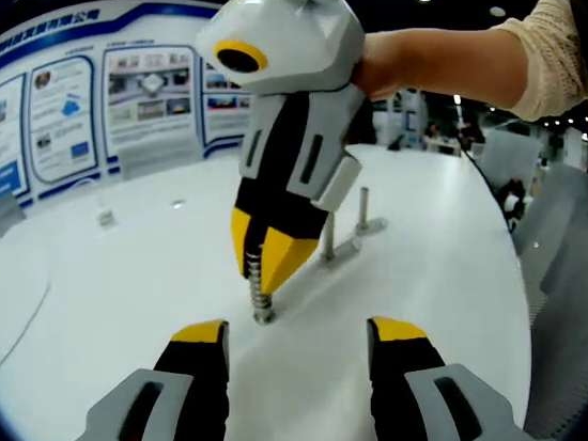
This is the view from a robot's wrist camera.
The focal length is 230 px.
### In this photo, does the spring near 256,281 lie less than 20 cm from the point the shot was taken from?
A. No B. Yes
B. Yes

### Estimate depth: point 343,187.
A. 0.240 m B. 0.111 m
B. 0.111 m

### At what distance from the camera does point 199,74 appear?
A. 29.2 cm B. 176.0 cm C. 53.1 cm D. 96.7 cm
B. 176.0 cm

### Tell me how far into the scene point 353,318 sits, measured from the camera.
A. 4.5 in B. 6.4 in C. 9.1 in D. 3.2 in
B. 6.4 in

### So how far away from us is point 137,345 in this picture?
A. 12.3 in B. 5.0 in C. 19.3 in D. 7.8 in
B. 5.0 in

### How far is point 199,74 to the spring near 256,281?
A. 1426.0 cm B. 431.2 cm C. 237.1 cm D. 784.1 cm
C. 237.1 cm

